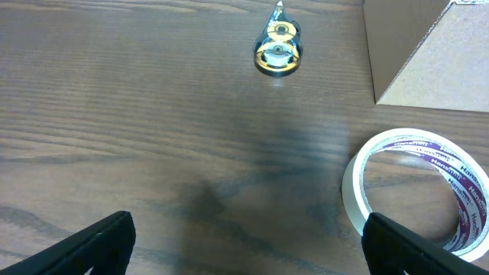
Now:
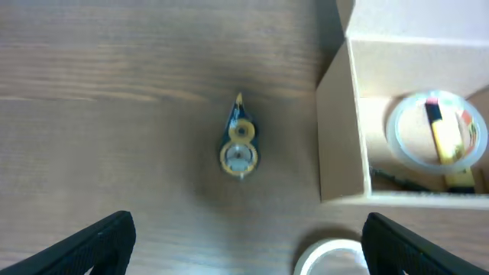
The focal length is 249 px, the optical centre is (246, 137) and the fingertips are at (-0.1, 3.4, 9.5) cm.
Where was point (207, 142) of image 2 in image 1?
[243, 45]
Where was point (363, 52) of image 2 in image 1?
out of view
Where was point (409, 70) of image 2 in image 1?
out of view
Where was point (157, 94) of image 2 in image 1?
[194, 6]
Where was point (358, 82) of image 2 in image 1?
out of view
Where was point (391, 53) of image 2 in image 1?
out of view
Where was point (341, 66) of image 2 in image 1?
out of view
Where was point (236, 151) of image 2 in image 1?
[275, 47]
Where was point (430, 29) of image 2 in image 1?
out of view
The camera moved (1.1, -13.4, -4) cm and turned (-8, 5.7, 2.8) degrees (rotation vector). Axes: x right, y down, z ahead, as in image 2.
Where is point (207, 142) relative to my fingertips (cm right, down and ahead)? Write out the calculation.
Same point in image 1: (243, 45)
Lens distortion: small
Corrected for the turn = (243, 45) rotated by (8, -5.7, -2.8) degrees = (211, 3)
Shift in y = 3 - 142 = -139 px
Pixels from centre = 3 - 137 = -134 px
Depth = (focal length * move down - pixels from centre * move ahead) / shift = (249 * (-13.4) - (-134) * (-4)) / (-139) = (-3336.6 - 536) / (-139) = -3872.6 / (-139) = 27.9 cm
Right of the camera = (x - centre x) * depth / focal length = (207 - 246) * 27.9 / 249 = -4.4 cm
Down from the camera = (y - centre y) * depth / focal length = (142 - 137) * 27.9 / 249 = 0.6 cm
From the fingertips = (right, down, depth) - fingertips = (-4.4, 0.6, 27.9) - (-0.1, 3.4, 9.5) = (-4.3, -2.8, 18.4) cm
Between the fingers? no
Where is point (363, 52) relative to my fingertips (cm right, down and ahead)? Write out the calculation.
Same point in image 1: out of view, so can't triangulate
Estimated depth ~ 22.9 cm
Right of the camera = (x - centre x) * depth / focal length = (363 - 246) * 22.9 / 249 = 10.8 cm
Down from the camera = (y - centre y) * depth / focal length = (52 - 137) * 22.9 / 249 = -7.8 cm
From the fingertips = (right, down, depth) - fingertips = (10.8, -7.8, 22.9) - (-0.1, 3.4, 9.5) = (10.9, -11.2, 13.4) cm
Between the fingers? no
